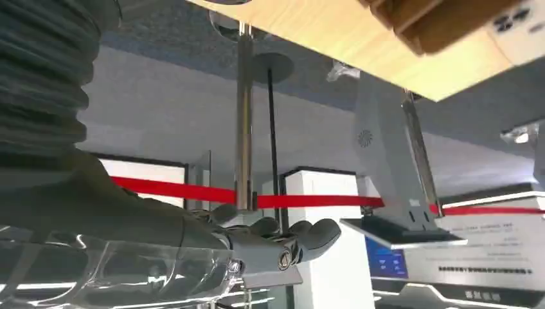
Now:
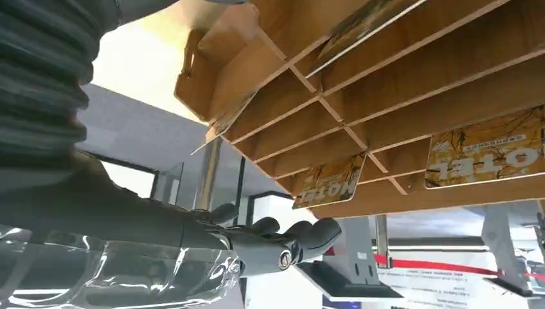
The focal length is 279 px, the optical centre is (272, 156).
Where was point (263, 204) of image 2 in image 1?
[297, 180]
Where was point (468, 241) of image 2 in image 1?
[515, 188]
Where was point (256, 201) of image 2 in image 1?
[288, 178]
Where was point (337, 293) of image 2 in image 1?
[396, 240]
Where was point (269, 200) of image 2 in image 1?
[302, 176]
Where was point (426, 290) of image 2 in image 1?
[475, 246]
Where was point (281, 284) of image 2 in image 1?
[327, 257]
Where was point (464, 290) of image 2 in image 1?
[516, 240]
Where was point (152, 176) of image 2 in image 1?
[182, 169]
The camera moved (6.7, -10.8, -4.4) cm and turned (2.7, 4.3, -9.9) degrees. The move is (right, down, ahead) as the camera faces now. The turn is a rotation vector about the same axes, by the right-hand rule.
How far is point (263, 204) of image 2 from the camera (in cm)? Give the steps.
Same point in image 1: (297, 180)
Lens distortion: small
With the camera's turn undone = (297, 180) rotated by (-2.7, -4.3, 9.9) degrees = (271, 195)
Shift in y = 195 - 204 = -9 px, too small to triangulate
Depth ~ 362.4 cm
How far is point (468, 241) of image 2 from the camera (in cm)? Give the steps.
Same point in image 1: (515, 188)
Lens distortion: small
With the camera's turn undone = (515, 188) rotated by (-2.7, -4.3, 9.9) degrees = (473, 237)
Shift in x = 473 - 468 = 5 px, too small to triangulate
Depth ~ 667.1 cm
